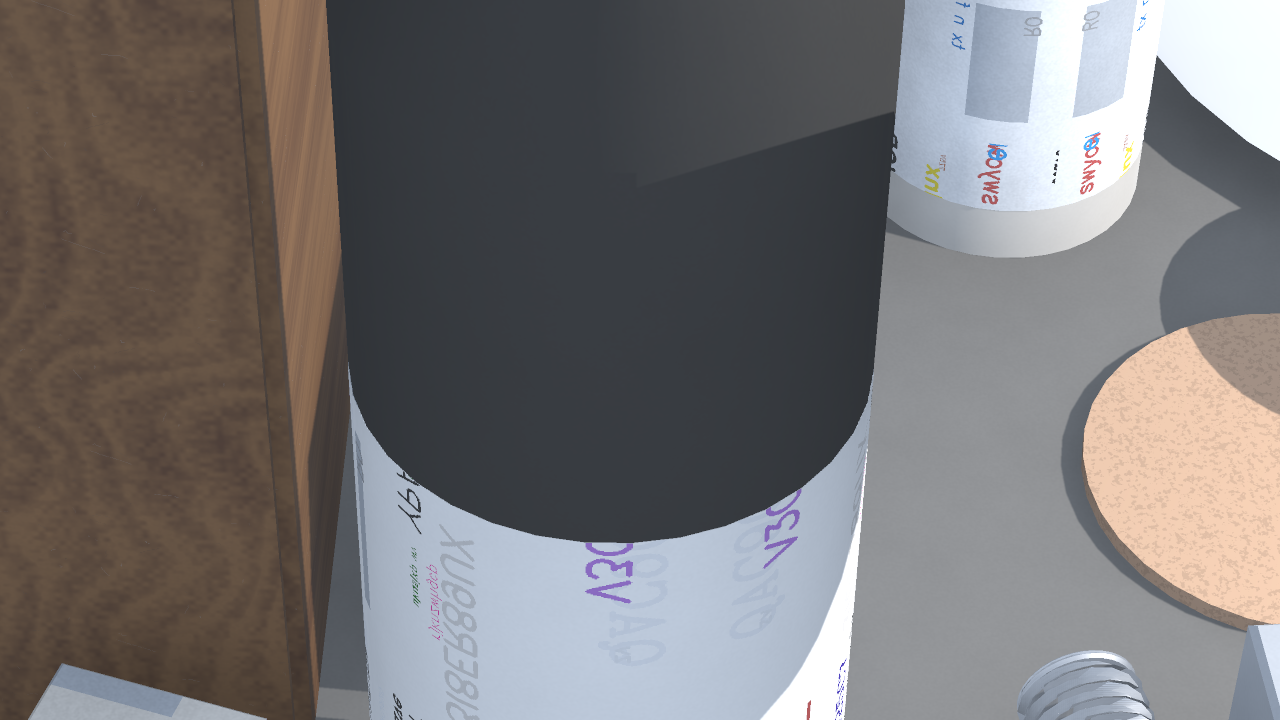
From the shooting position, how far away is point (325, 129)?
0.71 m

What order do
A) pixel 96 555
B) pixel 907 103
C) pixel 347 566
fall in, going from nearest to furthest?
pixel 96 555 → pixel 347 566 → pixel 907 103

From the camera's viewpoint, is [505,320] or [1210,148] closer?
[505,320]

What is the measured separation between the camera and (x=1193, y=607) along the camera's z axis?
74.2 cm

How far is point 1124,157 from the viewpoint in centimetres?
81.8

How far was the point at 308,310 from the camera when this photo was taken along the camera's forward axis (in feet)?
2.24

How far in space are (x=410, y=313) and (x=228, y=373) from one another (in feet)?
0.39

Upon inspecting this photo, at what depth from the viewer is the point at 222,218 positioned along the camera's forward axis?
0.61 metres

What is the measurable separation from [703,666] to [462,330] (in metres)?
0.08

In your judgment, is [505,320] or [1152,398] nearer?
[505,320]

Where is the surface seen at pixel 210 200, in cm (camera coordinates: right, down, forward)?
(-7.6, -2.8, 60.6)

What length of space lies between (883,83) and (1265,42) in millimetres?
380

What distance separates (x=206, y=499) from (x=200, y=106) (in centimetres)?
9.9

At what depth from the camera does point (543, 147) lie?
0.49 m

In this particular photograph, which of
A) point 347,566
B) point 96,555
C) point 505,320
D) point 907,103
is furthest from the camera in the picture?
point 907,103

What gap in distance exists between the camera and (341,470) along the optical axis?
30.08 inches

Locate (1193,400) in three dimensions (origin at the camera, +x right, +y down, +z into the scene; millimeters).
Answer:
(127, 9, 783)

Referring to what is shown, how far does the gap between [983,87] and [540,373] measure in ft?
0.96

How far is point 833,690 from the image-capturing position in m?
0.61

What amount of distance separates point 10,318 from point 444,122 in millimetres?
162

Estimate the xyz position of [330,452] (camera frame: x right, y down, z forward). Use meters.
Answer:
(-0.067, 0.020, 0.737)

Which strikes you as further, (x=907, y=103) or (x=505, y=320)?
(x=907, y=103)

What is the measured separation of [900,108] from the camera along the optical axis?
808 mm
